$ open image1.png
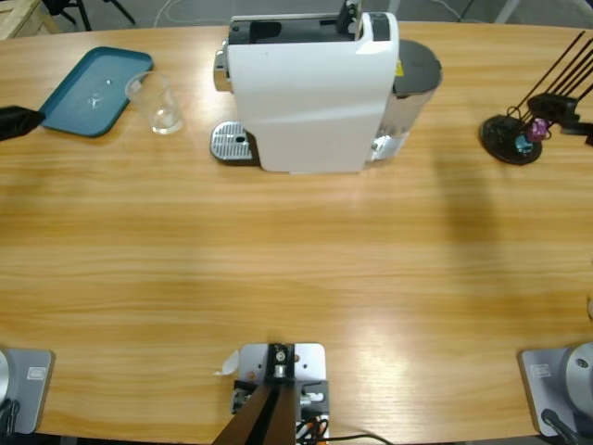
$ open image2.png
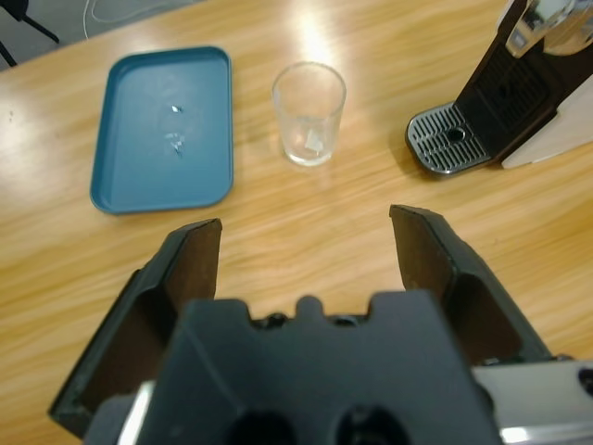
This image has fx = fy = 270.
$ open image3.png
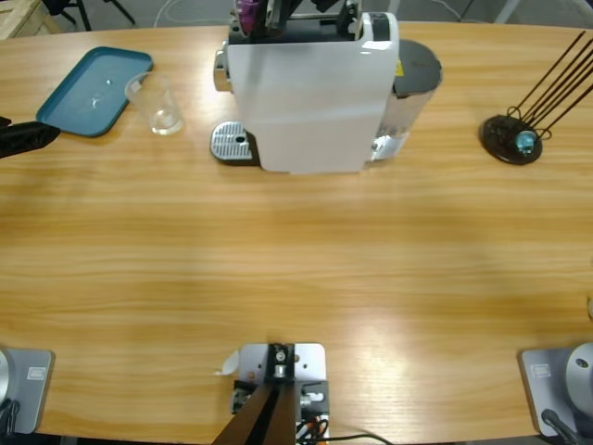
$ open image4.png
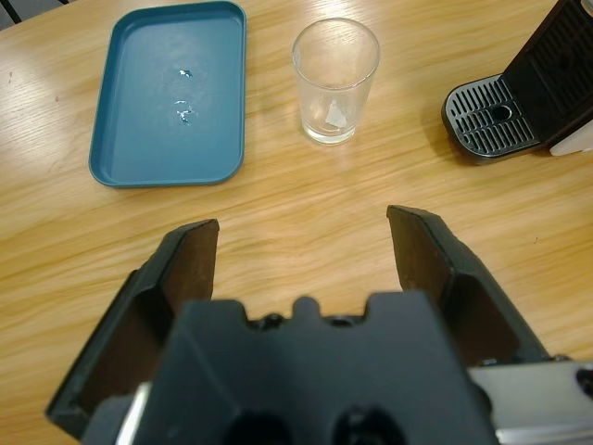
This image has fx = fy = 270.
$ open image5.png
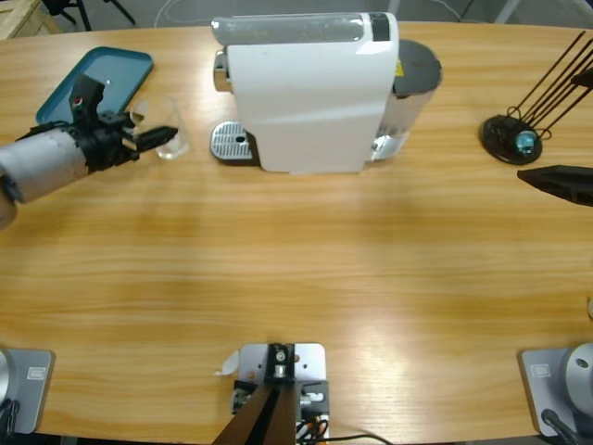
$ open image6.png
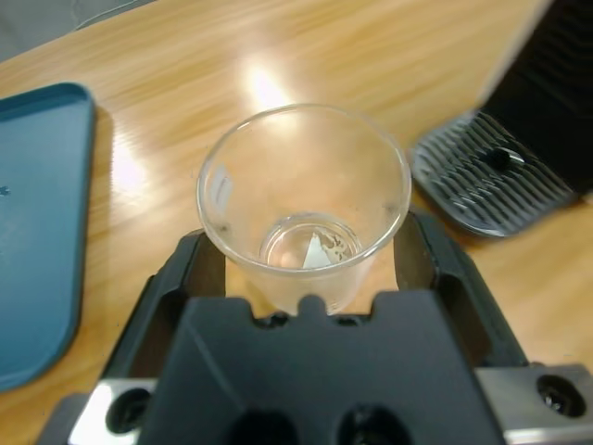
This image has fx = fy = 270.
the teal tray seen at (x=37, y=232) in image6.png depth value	0.181 meters.
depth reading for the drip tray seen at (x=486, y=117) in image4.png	0.269 meters.
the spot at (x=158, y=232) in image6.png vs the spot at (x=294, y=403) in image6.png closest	The spot at (x=294, y=403) in image6.png.
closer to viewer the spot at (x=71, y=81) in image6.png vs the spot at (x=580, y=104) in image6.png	The spot at (x=580, y=104) in image6.png.
